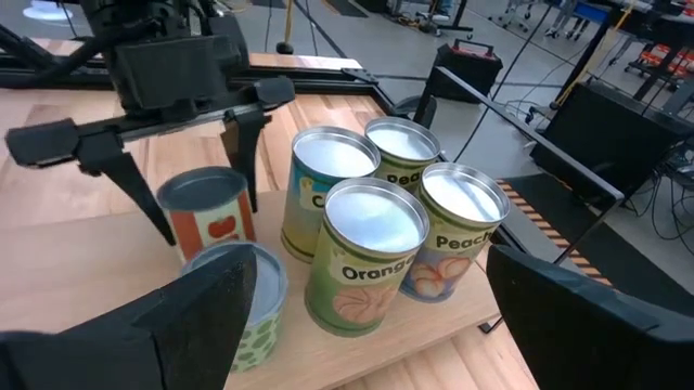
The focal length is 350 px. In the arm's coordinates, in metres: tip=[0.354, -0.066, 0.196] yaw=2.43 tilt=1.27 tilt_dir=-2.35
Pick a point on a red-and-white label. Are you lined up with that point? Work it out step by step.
Red-and-white label: at (206, 216)
Spot straight below the gripper: below the image
Gap right in the image ~ -0.088 m
Gap up in the image ~ 0.104 m
Image right, in the arm's axes = (cos(yaw), sin(yaw)) = (cos(2.43), sin(2.43)) = (-0.757, 0.653)
Image up, in the arm's axes = (-sin(yaw), cos(yaw)) = (-0.653, -0.757)
Move = gap right * image right + gap up * image up = -0.088 * (-0.757, 0.653) + 0.104 * (-0.653, -0.757) = (-0.001, -0.136) m
New position = tip + move = (0.354, -0.066) + (-0.001, -0.136) = (0.353, -0.202) m
Distance to move = sqrt((-0.001)**2 + (-0.136)**2) = 0.136 m
Lined up (within 0.02 m)? 0.136 >= 0.02, so no
